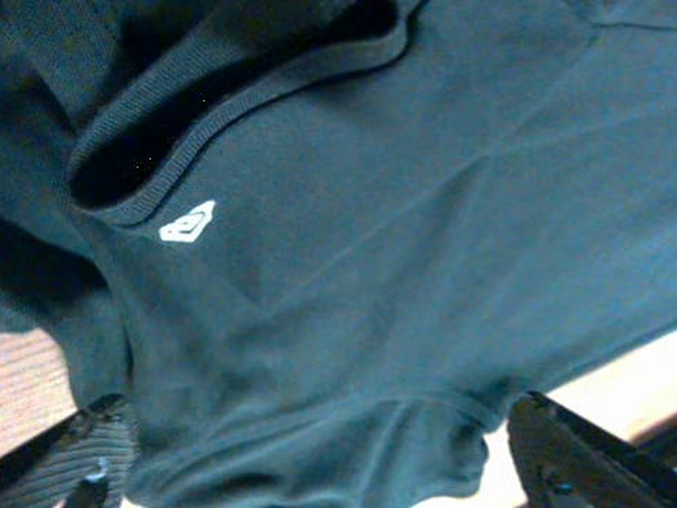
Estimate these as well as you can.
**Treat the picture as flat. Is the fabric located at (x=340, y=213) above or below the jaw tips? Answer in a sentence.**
The fabric located at (x=340, y=213) appears above the jaw tips in the picture.

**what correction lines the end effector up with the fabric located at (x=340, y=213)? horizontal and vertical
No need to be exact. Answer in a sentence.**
To aim the arm at the fabric located at (x=340, y=213), jog it 1 centimetre right and 1 centimetre up.

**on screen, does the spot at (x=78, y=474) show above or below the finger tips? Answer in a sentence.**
The spot at (x=78, y=474) appears below the finger tips in the picture.

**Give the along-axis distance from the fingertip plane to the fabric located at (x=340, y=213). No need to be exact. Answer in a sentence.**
For the fingertips to be even with the fabric located at (x=340, y=213), the arm must advance 9 centimetres.

